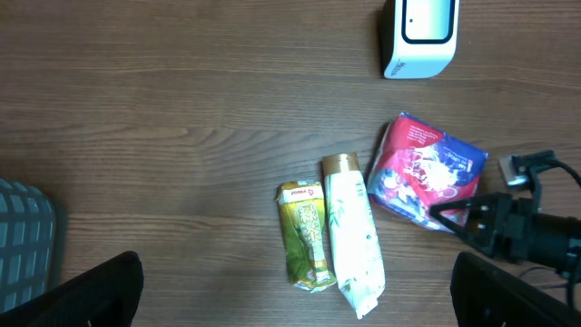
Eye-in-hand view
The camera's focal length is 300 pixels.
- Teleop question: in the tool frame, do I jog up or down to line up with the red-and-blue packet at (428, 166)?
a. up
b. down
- b.
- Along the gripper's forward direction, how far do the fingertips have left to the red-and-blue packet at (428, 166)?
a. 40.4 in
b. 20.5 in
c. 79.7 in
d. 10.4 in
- d.
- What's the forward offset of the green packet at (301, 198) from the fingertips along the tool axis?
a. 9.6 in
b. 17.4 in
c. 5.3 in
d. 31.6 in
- a.
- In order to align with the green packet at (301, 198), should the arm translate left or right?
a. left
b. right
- b.
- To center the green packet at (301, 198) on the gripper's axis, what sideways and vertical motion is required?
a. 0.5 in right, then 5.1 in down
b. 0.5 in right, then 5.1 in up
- a.
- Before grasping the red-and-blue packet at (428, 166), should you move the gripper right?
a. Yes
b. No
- a.
